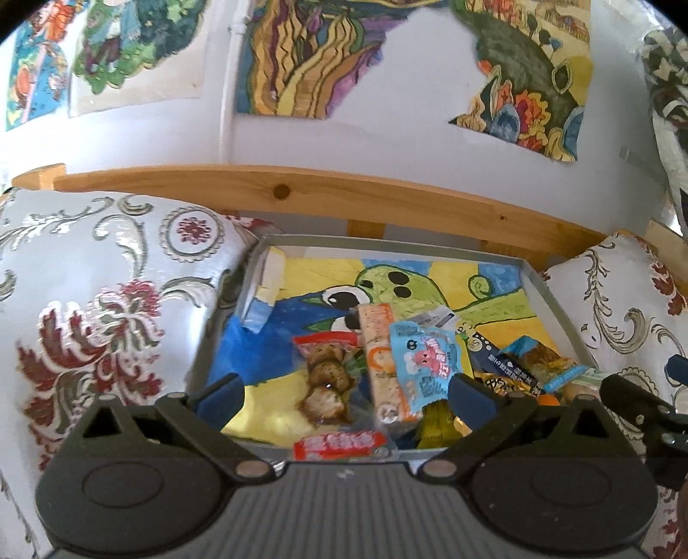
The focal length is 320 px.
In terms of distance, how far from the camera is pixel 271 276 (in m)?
0.344

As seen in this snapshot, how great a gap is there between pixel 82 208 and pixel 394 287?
35.1 centimetres

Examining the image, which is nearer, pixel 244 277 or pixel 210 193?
pixel 244 277

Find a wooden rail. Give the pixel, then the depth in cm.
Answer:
(301, 192), 35.7 cm

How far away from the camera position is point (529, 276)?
0.380m

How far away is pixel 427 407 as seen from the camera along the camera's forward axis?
0.215m

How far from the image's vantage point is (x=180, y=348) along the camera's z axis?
0.732 feet

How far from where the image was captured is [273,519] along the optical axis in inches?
1.76

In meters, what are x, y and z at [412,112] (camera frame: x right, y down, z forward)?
(0.087, -0.249, 0.368)

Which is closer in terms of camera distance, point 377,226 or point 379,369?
point 379,369

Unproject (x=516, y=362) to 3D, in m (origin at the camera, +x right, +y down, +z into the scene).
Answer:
(0.162, 0.061, 0.269)

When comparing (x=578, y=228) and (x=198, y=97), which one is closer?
(x=198, y=97)

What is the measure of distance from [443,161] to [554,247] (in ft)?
0.688

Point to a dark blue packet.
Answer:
(503, 362)

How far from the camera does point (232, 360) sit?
232mm

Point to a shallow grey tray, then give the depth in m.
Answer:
(551, 302), 0.336 m

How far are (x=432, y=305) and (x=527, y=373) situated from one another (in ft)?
0.429

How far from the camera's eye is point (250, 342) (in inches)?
10.26

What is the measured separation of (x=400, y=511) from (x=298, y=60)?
0.448 meters

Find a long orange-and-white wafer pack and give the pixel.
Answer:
(380,366)

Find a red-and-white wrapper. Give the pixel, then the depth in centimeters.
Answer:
[337,445], 18.7 centimeters

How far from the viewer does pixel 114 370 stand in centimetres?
19.1
